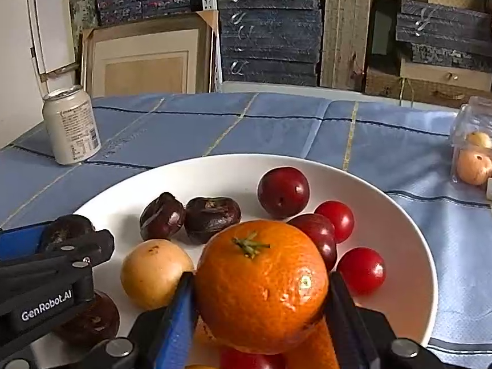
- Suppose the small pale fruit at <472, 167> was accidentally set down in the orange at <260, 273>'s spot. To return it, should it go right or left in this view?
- Right.
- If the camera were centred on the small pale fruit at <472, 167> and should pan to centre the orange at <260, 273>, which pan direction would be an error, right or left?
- Right.
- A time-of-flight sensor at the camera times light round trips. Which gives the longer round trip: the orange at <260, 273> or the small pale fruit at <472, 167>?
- The small pale fruit.
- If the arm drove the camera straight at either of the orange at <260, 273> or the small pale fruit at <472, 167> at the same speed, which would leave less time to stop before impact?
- The orange.
